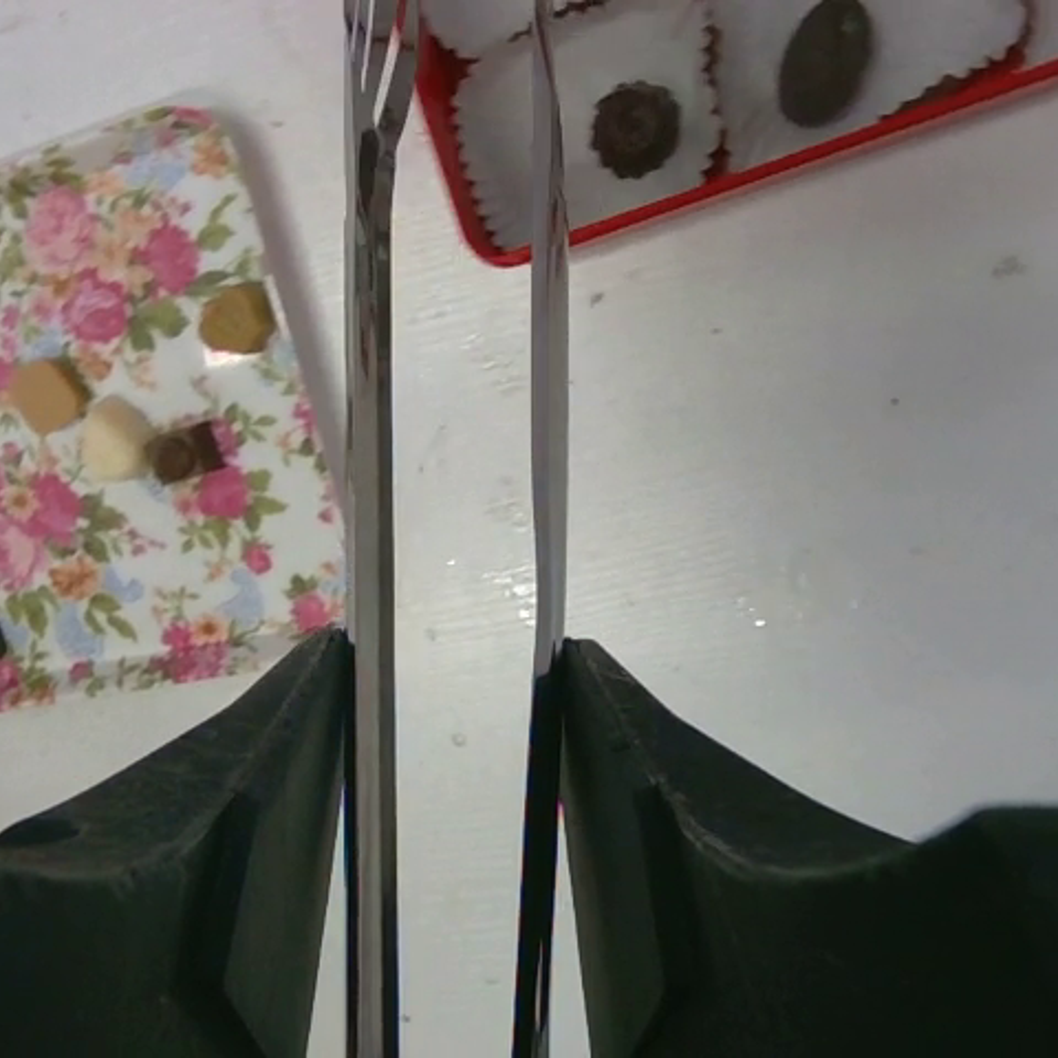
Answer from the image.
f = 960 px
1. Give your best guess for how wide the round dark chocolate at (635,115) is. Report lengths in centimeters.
Probably around 2.8 centimeters.
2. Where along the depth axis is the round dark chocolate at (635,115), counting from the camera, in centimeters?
Close to 30.0 centimeters.
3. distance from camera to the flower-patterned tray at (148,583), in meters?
0.408 meters or so.
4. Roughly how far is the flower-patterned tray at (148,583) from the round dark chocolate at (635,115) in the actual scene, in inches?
About 10.5 inches.
